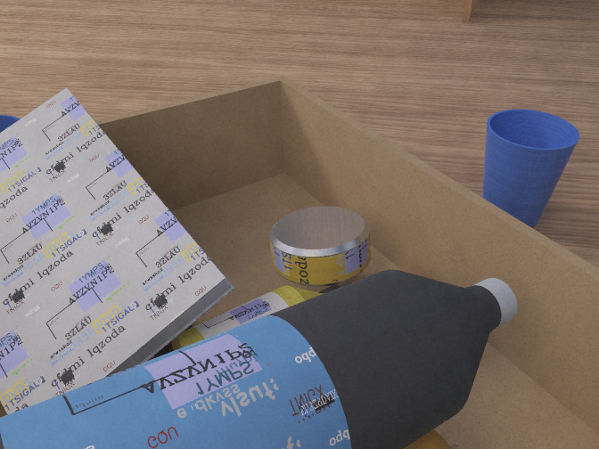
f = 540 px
Who's farther from the camera here, the bottle at (286, 378) or the can at (320, 246)?
(1) the can
(2) the bottle
1
Which has the larger distance to the camera, the spot at (331, 92) or the cup at (522, 167)?
(1) the spot at (331, 92)
(2) the cup at (522, 167)
1
camera to the spot at (102, 1) distance pls
(1) 194 cm
(2) 289 cm
(3) 87 cm
(4) 130 cm
4
Give me the range from the camera to the spot at (581, 404).
(1) 69 cm
(2) 37 cm
(3) 20 cm
2
